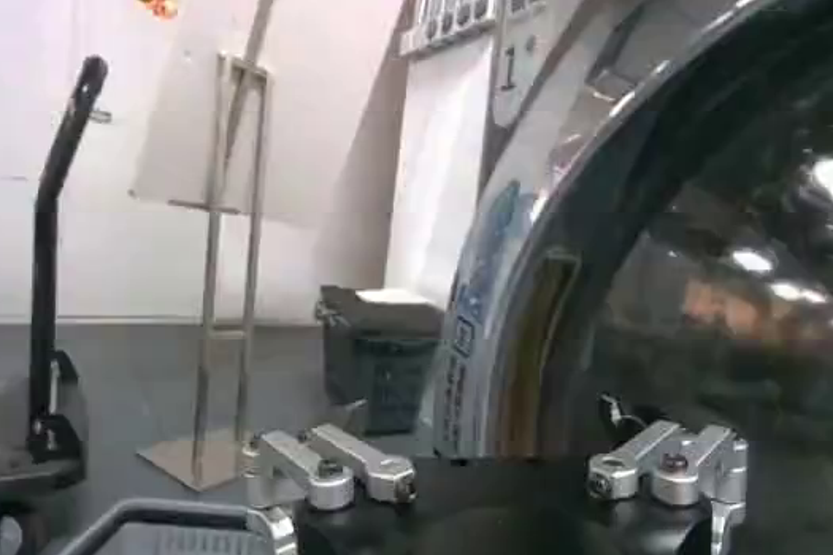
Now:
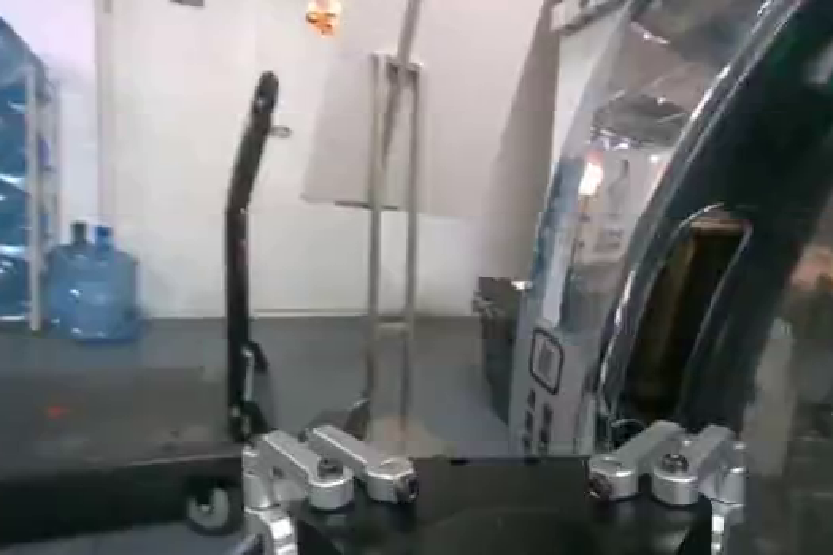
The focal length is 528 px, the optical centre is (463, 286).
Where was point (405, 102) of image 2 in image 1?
[251, 104]
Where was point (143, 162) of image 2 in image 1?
out of view
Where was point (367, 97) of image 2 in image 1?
[209, 96]
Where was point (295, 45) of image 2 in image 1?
[123, 22]
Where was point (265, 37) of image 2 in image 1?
[84, 8]
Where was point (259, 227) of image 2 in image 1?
[68, 225]
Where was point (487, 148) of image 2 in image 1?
[335, 159]
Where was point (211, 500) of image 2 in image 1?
out of view
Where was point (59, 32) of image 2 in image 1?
out of view
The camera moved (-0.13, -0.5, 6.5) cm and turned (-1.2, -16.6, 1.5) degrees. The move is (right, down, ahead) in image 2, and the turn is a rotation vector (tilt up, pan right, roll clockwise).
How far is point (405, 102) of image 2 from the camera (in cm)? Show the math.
Match in image 1: (251, 104)
Lens distortion: small
Without the rotation = (251, 104) rotated by (1.2, 16.6, -1.5) degrees = (409, 108)
Shift in y = 108 - 102 = 6 px, too small to triangulate
Depth by eye ≈ 133.5 cm
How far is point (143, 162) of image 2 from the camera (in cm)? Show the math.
Match in image 1: out of view, so can't triangulate
Depth by eye ≈ 255.5 cm
